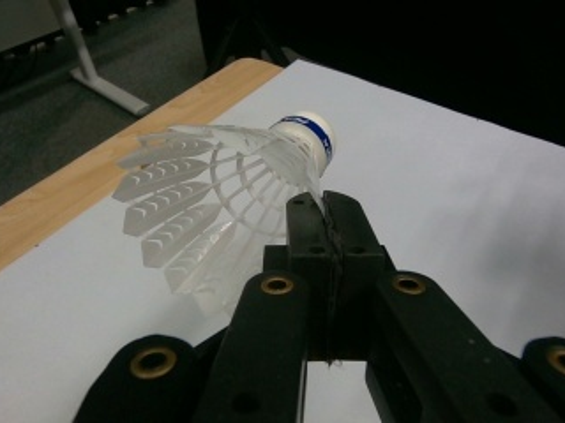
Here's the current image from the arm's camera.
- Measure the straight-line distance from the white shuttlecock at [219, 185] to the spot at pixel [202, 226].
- 2.0 centimetres
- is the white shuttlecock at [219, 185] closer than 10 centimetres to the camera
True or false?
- false
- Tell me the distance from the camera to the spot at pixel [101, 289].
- 29.8 centimetres
